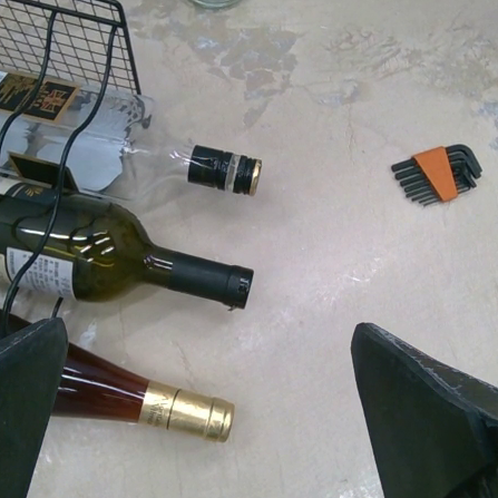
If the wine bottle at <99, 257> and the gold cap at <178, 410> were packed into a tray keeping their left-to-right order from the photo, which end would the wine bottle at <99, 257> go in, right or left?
left

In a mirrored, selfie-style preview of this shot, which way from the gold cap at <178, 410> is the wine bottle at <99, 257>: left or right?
right

